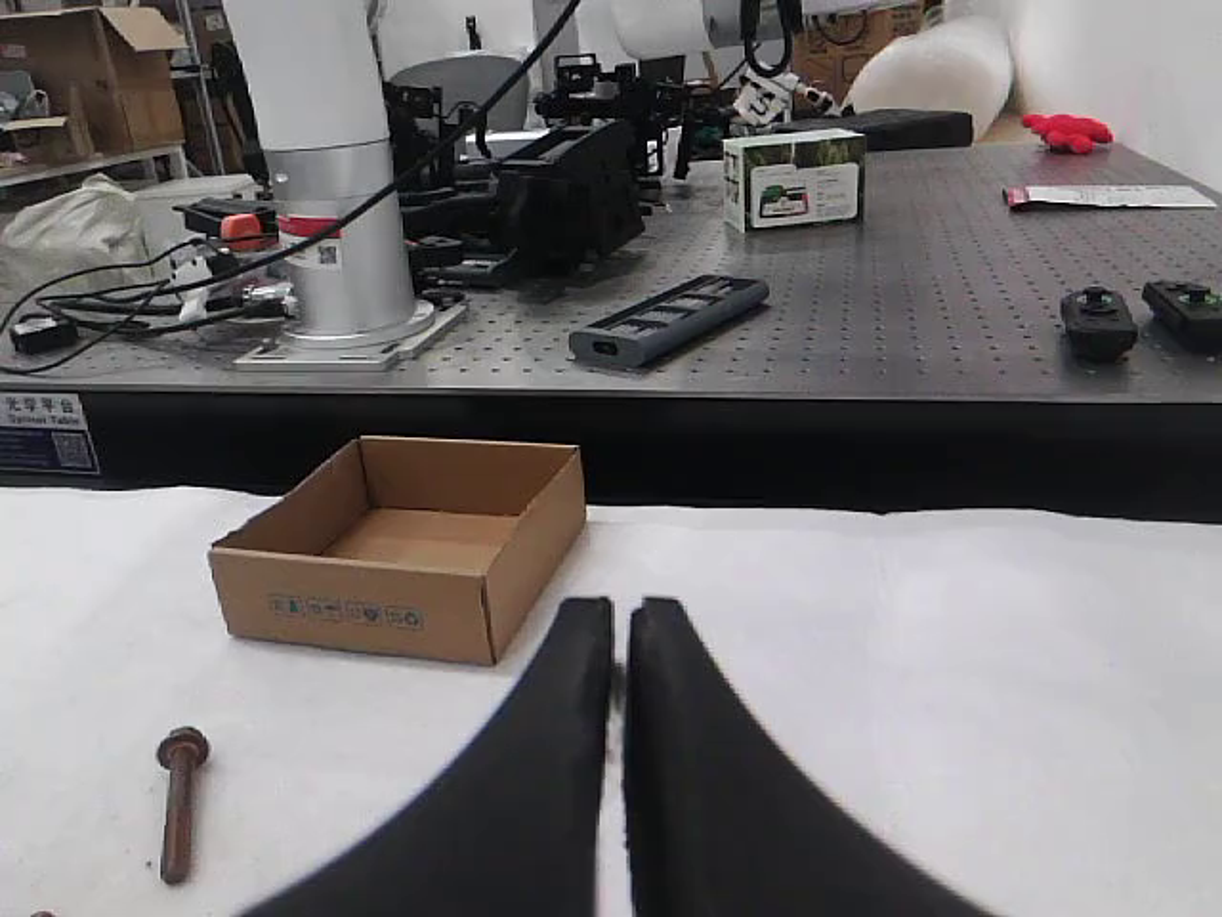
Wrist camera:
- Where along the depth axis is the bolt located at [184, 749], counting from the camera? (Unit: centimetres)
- About 40 centimetres from the camera.
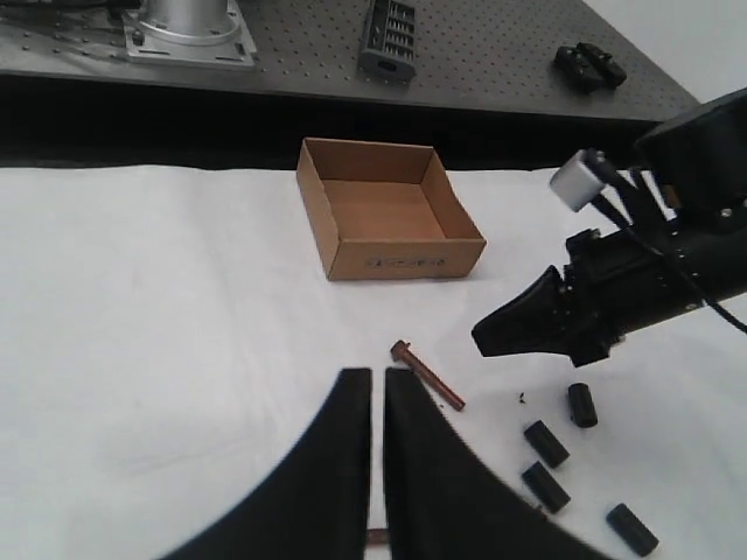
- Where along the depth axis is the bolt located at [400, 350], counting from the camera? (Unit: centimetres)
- About 48 centimetres from the camera.
